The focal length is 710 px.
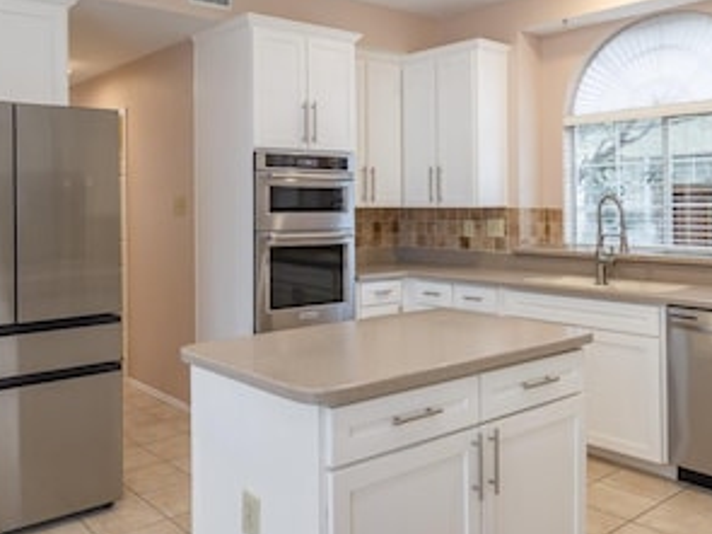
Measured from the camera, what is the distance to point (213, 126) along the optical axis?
409cm

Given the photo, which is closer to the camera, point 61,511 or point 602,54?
point 61,511

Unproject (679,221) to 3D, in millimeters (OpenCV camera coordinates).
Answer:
(1820, -286, 4292)

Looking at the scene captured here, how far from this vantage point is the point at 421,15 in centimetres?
514

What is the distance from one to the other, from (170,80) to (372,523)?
349 centimetres

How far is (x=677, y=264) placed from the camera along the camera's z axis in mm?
4204

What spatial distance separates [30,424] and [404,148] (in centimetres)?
310

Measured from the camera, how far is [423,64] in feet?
15.9

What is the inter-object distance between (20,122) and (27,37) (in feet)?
2.27

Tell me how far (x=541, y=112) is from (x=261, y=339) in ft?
10.7

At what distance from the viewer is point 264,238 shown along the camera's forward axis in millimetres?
3862

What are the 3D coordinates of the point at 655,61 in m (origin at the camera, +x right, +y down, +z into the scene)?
(1.76, -1.24, 4.36)

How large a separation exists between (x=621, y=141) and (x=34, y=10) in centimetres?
347

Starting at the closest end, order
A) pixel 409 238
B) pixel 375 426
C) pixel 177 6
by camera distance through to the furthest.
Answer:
pixel 375 426 → pixel 177 6 → pixel 409 238

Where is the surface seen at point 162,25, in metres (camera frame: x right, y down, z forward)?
(-1.14, -1.42, 3.93)

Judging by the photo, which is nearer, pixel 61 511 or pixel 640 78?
pixel 61 511

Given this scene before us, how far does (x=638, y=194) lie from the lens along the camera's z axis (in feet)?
14.6

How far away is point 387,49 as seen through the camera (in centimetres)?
491

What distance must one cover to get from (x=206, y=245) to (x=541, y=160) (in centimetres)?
233

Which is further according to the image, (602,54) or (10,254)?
(602,54)

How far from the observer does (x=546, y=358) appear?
240 centimetres

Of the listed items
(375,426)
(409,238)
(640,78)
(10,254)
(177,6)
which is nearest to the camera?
(375,426)

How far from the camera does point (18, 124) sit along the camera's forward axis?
2719 mm
